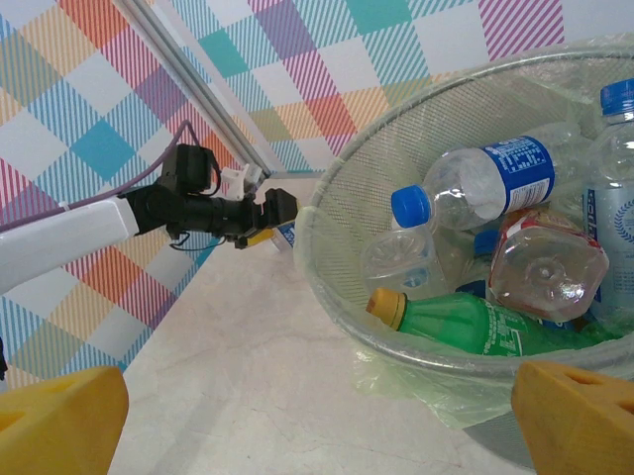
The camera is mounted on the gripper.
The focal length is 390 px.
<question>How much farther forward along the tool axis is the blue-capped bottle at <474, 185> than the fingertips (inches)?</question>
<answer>about 8 inches</answer>
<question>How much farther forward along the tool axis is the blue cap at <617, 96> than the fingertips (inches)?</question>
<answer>about 7 inches</answer>
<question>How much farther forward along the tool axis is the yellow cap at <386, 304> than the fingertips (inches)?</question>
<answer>about 5 inches</answer>
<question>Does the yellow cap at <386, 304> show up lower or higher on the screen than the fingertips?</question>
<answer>higher</answer>
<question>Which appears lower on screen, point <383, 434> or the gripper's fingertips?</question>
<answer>point <383, 434></answer>
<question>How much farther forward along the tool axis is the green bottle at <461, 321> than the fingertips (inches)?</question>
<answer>about 5 inches</answer>
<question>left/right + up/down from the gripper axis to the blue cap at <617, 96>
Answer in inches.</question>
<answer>right by 7 inches, up by 2 inches</answer>
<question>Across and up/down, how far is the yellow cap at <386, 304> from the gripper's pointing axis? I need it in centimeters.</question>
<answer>right by 4 centimeters, down by 7 centimeters</answer>
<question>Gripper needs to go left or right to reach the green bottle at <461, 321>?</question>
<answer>right</answer>
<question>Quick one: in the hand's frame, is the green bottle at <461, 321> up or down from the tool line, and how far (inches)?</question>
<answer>down by 3 inches</answer>
